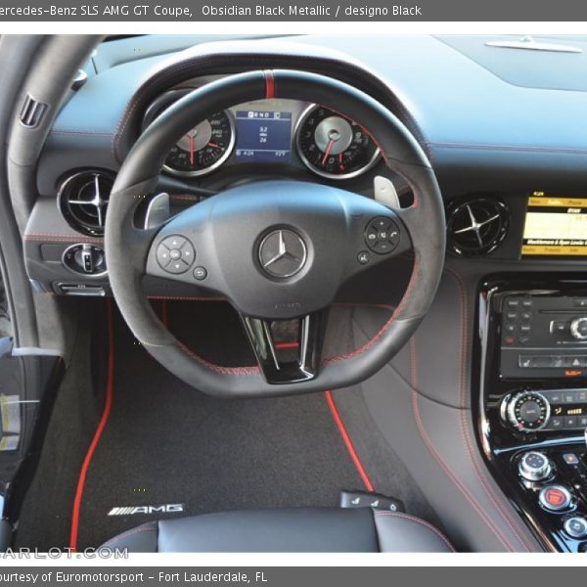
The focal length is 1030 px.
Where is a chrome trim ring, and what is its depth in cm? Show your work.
Position in the image: (320, 171)
Edges: (295, 127), (364, 172)
Size in pixels = √((364 − 295)² + (172 − 127)²) = 82 px
Real size ≈ 10.5 cm
Distance from the camera = focal length × real size ÷ size in pixels = 1030 × 10.5 ÷ 82 = 131.9 cm
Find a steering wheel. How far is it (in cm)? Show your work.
Position in the image: (275, 244)
Edges: (108, 258), (442, 232)
Size in pixels = √((442 − 108)² + (258 − 232)²) = 335 px
Real size ≈ 37.2 cm
Distance from the camera = focal length × real size ÷ size in pixels = 1030 × 37.2 ÷ 335 = 114.4 cm
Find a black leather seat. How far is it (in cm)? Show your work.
Position in the image: (287, 531)
Edges: (102, 546), (436, 531)
Size in pixels = √((436 − 102)² + (546 − 531)²) = 334 px
Real size ≈ 39.9 cm
Distance from the camera = focal length × real size ÷ size in pixels = 1030 × 39.9 ÷ 334 = 123.0 cm
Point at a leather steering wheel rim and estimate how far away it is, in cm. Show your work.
Position in the image: (140, 241)
Edges: (105, 249), (442, 208)
Size in pixels = √((442 − 105)² + (249 − 208)²) = 339 px
Real size ≈ 36.9 cm
Distance from the camera = focal length × real size ÷ size in pixels = 1030 × 36.9 ÷ 339 = 112.1 cm
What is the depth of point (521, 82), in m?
1.455
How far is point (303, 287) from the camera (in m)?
1.157
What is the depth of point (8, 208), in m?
1.318
